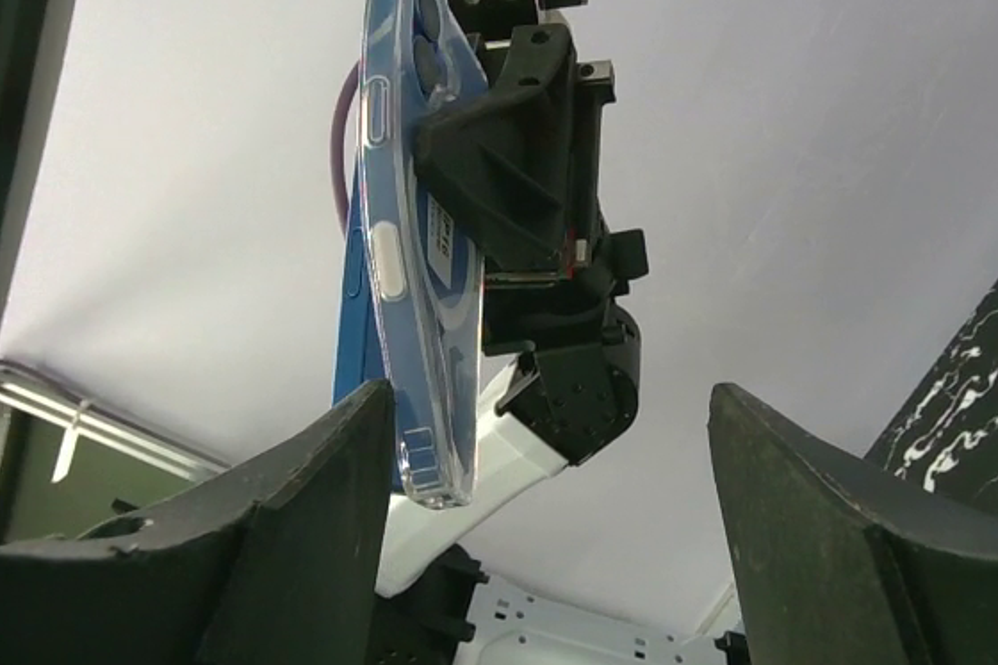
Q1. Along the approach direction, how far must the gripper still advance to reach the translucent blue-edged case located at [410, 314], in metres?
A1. Roughly 0.029 metres

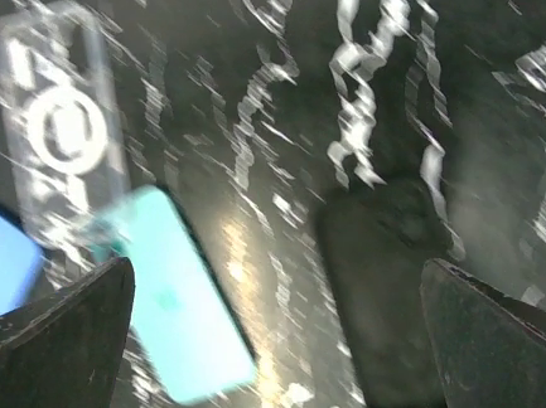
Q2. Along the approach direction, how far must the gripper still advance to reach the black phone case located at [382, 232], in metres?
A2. Roughly 0.101 metres

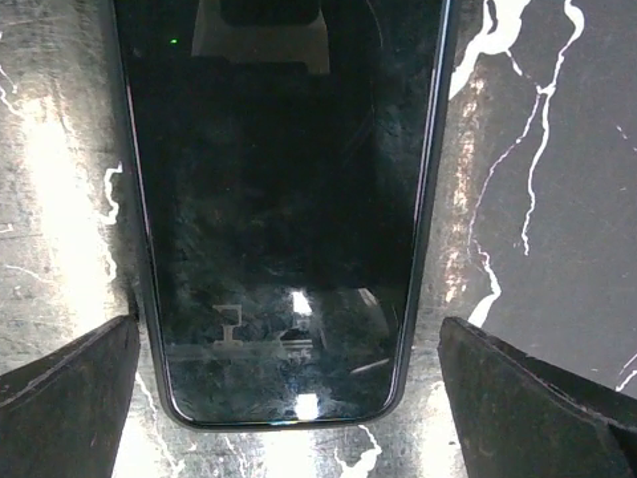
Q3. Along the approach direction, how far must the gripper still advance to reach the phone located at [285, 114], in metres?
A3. Roughly 0.022 metres

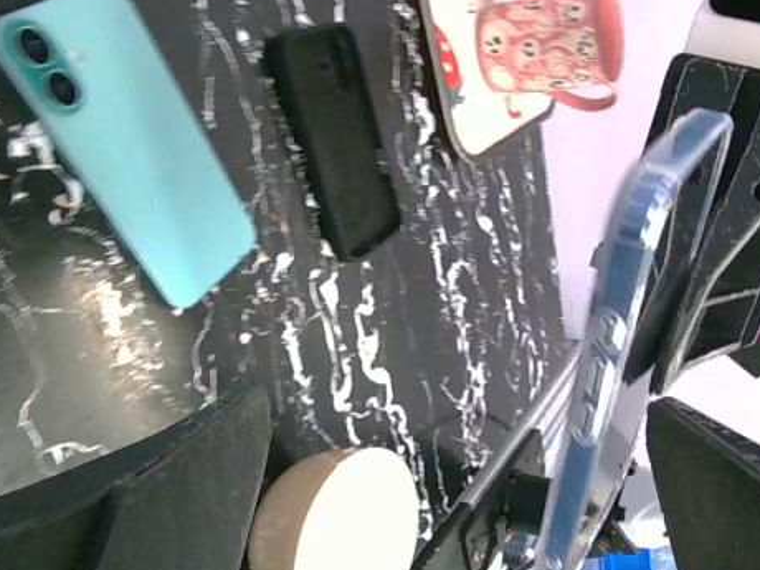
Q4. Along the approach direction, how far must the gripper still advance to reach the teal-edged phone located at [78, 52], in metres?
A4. Roughly 0.187 metres

